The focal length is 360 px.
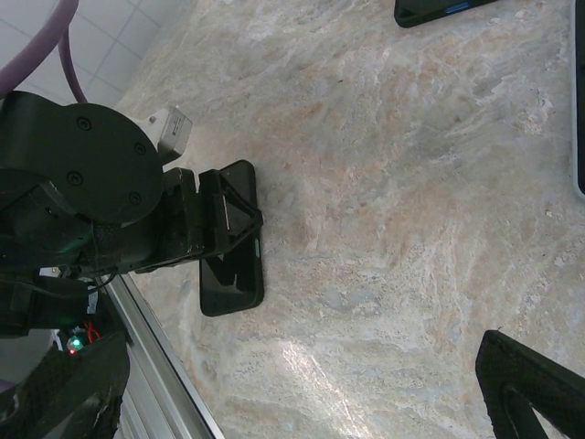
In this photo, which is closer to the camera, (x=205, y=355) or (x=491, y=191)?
(x=491, y=191)

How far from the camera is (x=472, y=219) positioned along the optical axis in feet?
0.787

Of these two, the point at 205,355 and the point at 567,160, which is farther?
the point at 205,355

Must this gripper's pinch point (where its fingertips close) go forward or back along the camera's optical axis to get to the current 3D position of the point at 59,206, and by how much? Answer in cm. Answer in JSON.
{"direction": "forward", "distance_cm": 4.8}

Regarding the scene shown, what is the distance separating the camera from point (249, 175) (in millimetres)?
358

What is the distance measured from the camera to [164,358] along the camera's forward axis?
0.369m

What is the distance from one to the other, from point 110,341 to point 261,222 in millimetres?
255

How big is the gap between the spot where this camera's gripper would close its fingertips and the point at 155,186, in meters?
0.120

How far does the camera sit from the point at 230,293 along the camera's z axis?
0.330m

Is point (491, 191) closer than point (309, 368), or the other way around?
point (491, 191)

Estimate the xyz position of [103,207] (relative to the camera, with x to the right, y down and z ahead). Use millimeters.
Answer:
(-82, -6, 153)

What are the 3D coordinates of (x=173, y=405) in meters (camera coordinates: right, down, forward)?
(-0.119, 0.179, 0.343)

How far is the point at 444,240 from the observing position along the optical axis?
246mm

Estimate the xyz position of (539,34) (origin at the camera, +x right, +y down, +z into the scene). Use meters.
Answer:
(0.171, -0.130, 0.248)

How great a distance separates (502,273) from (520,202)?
0.047m

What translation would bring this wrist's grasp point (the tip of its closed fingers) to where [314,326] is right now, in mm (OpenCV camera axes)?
(13, 49, 188)

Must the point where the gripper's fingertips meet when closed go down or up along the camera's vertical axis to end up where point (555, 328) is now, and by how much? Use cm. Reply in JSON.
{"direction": "down", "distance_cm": 2.7}

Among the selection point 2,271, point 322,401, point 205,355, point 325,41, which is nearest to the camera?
point 2,271

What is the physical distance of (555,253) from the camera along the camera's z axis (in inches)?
8.23

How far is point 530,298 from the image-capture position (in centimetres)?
21.0

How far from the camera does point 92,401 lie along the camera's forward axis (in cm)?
8.0

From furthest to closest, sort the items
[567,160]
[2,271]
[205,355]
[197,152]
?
[197,152] → [205,355] → [567,160] → [2,271]

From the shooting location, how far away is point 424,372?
230 millimetres

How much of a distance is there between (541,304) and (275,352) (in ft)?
0.634

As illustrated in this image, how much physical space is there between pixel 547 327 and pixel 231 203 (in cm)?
23.5

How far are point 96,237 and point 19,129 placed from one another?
0.051 m

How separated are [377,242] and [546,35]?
18.6 cm
